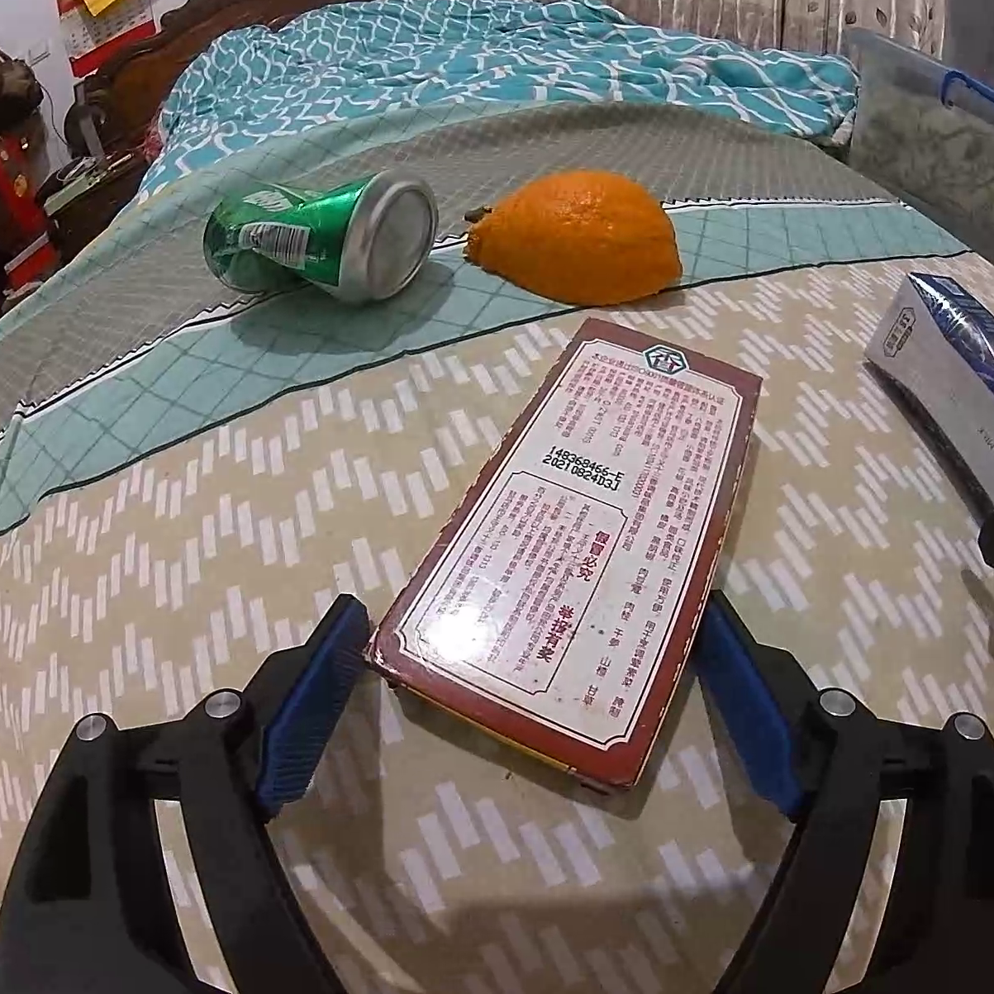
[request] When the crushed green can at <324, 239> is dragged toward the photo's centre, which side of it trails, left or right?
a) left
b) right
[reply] a
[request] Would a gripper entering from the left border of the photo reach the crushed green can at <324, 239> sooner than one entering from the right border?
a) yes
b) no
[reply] a
